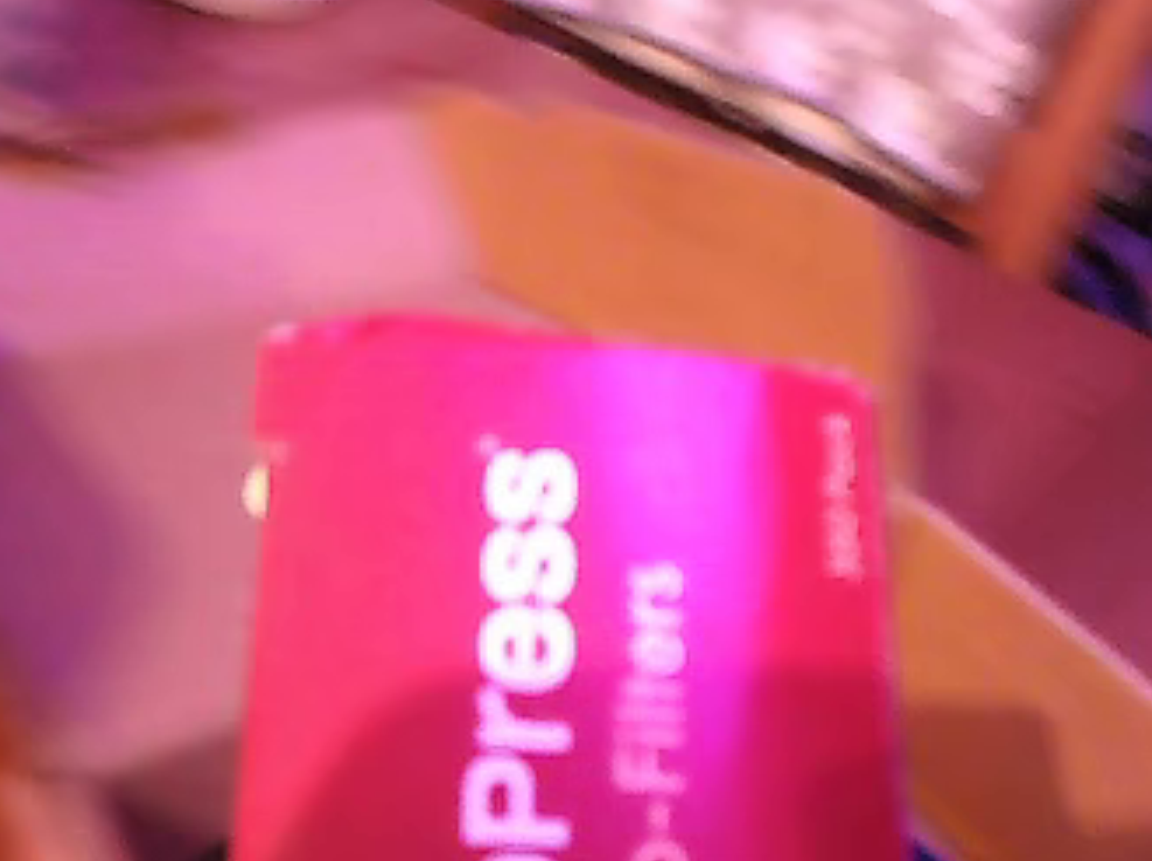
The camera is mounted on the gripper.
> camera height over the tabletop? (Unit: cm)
27.3 centimeters.
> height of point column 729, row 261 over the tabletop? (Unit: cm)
7.6 centimeters.
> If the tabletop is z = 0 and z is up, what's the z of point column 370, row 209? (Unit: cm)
2.8 centimeters.
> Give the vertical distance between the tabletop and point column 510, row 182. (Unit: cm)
4.8 centimeters.
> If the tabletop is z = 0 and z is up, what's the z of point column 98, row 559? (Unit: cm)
4.6 centimeters.
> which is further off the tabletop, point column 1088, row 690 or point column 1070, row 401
Point column 1088, row 690.
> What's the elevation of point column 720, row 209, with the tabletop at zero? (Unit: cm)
8.6 centimeters.
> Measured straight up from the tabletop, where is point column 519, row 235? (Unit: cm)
3.6 centimeters.
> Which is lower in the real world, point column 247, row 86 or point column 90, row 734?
Point column 247, row 86.
